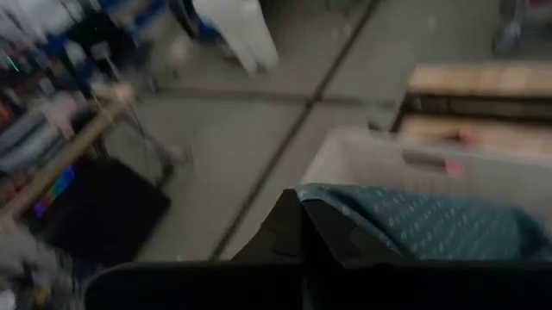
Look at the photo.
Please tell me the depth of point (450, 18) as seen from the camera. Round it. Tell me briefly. From the viewpoint of this photo, point (450, 18) is 2.18 meters away.
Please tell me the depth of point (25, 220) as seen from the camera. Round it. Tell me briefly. From the viewpoint of this photo, point (25, 220) is 1.60 meters away.
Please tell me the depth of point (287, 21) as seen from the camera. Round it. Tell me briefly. From the viewpoint of this photo, point (287, 21) is 3.34 meters away.
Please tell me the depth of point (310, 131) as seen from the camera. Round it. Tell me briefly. From the viewpoint of this photo, point (310, 131) is 2.06 meters away.
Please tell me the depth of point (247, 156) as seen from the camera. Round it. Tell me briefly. From the viewpoint of this photo, point (247, 156) is 2.18 meters away.
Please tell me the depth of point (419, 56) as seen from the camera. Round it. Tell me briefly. From the viewpoint of this photo, point (419, 56) is 2.06 meters away.
